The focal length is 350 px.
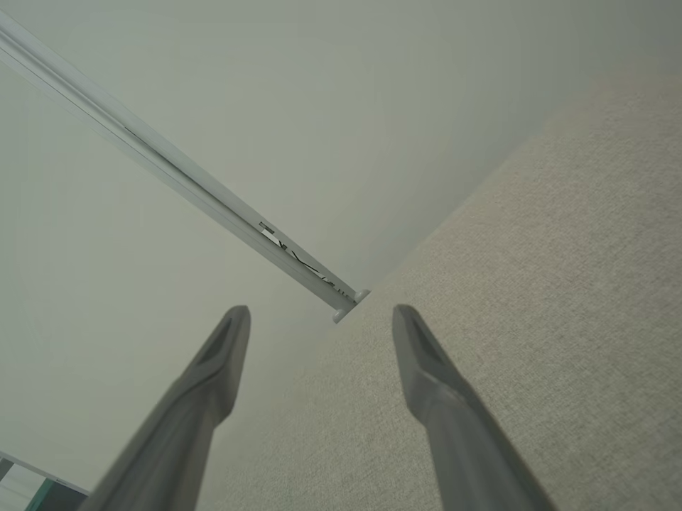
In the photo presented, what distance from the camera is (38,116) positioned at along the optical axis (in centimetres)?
60.5

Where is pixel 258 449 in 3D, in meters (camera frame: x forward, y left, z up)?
(0.379, 0.095, -0.223)

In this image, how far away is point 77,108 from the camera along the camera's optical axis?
1.964 ft

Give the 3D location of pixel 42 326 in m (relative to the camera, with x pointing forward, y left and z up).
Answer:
(0.752, 0.698, -0.164)

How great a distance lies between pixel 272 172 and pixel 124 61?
1.008 feet

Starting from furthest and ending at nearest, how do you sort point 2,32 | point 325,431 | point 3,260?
point 3,260 > point 2,32 > point 325,431

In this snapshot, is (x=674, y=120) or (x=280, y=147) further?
(x=280, y=147)

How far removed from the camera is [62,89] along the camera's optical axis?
582 millimetres

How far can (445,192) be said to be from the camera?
71.2 centimetres

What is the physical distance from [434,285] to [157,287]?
64.4 centimetres

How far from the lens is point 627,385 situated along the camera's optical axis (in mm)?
163

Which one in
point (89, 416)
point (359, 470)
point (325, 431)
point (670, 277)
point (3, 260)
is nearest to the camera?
point (670, 277)

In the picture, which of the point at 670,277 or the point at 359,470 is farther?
the point at 359,470

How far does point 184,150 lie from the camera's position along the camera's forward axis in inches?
25.64

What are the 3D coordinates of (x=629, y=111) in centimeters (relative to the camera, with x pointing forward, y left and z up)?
(30.6, -23.7, 11.9)

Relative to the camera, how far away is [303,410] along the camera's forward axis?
36.0 cm

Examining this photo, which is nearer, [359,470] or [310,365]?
[359,470]

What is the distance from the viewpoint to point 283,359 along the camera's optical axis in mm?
839

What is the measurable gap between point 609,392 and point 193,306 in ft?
2.499

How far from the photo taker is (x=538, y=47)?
628 millimetres

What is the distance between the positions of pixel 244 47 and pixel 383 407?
0.605m

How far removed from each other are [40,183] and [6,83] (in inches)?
6.95

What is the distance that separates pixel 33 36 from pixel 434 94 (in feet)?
2.240
